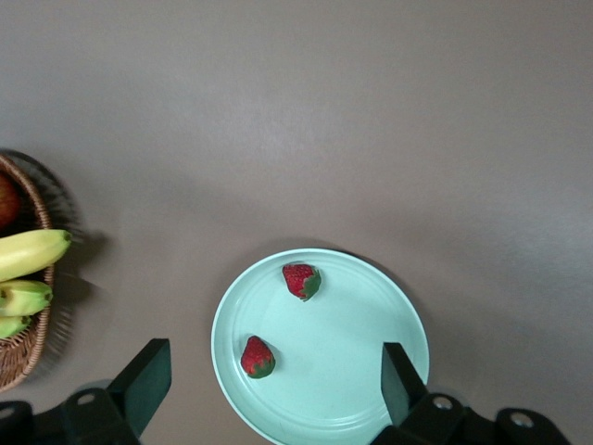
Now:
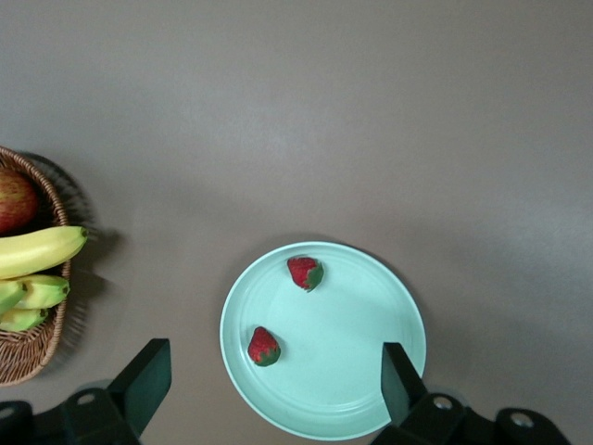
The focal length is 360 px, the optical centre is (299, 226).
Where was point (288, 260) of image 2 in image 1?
[283, 268]
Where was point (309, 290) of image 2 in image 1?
[305, 299]
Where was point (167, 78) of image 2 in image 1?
[155, 71]
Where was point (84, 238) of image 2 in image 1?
[67, 242]
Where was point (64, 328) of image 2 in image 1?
[49, 335]
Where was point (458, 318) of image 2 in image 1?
[463, 329]
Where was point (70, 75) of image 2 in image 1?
[53, 68]
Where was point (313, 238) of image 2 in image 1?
[310, 245]
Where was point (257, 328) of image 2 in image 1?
[250, 338]
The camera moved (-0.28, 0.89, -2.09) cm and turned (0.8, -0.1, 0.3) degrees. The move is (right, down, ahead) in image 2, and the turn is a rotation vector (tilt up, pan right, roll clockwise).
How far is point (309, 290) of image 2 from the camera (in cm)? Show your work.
In image 1: (305, 299)
Lens distortion: small
Corrected for the turn = (305, 299) rotated by (-0.8, 0.1, -0.3) degrees = (306, 304)
Disparity in y = 304 - 290 = 14 px
Pixels from centre = 304 - 226 = 78 px
Depth = (focal length · move down - pixels from centre · move ahead) / disparity = (360 · 0.89 - 78 · (-2.09)) / 14 = (320.4 - (-163.02)) / 14 = 483.42 / 14 = 34.5 cm
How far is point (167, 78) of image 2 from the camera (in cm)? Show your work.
In image 1: (155, 71)
Lens distortion: small
Corrected for the turn = (155, 71) rotated by (-0.8, 0.1, -0.3) degrees = (156, 78)
Disparity in x = 156 - 167 = -11 px
Pixels from centre = 156 - 299 = -143 px
Depth = (focal length · move right - pixels from centre · move ahead) / disparity = (360 · (-0.28) - (-143) · (-2.09)) / (-11) = (-100.8 - 298.87) / (-11) = -399.67 / (-11) = 36.3 cm
